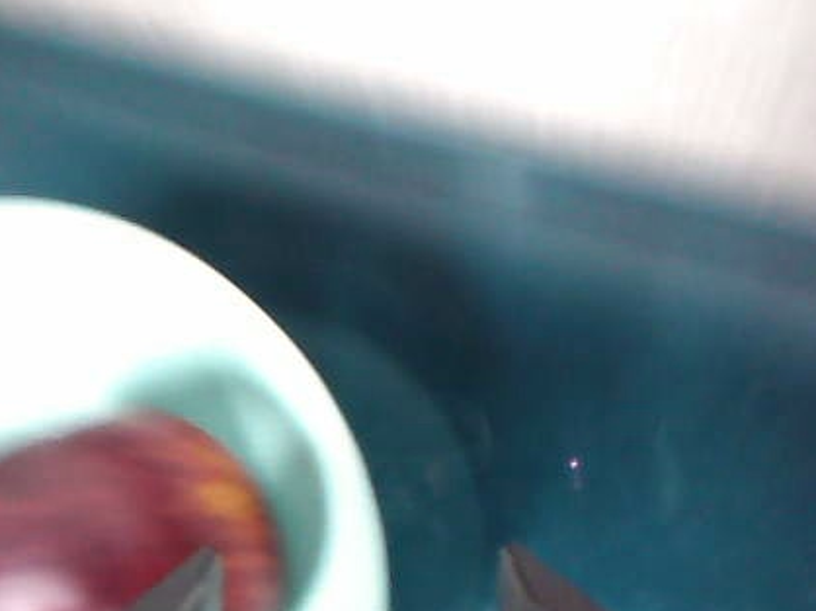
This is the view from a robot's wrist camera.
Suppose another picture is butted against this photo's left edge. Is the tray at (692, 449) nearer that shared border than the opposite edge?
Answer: no
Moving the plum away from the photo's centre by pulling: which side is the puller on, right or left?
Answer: left
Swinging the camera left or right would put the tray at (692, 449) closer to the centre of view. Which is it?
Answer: right
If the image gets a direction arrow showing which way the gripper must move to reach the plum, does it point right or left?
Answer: left
